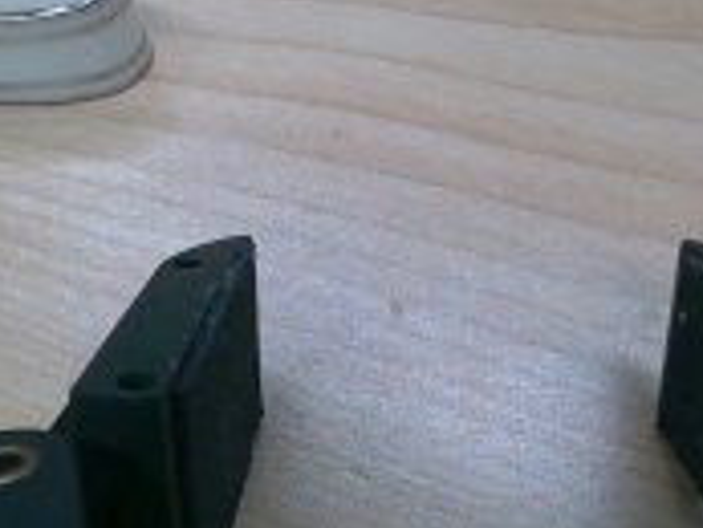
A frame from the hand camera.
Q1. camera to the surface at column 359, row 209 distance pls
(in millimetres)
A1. 124

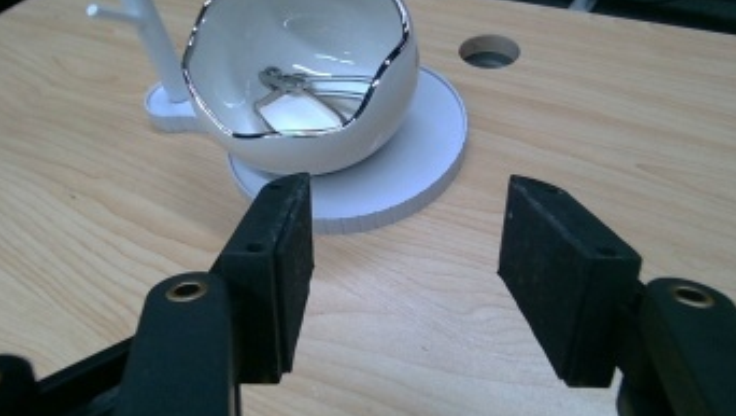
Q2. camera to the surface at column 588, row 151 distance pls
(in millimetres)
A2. 305

